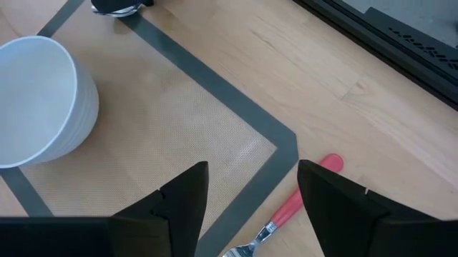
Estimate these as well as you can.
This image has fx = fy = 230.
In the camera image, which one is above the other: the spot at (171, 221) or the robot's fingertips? the robot's fingertips
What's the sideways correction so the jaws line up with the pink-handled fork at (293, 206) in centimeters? 5.4 cm to the right
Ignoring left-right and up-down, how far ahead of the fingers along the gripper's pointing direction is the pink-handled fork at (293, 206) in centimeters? about 9.7 cm
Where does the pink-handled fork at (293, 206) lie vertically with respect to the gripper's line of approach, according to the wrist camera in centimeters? 10.0 cm down
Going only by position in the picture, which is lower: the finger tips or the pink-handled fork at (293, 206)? the pink-handled fork at (293, 206)
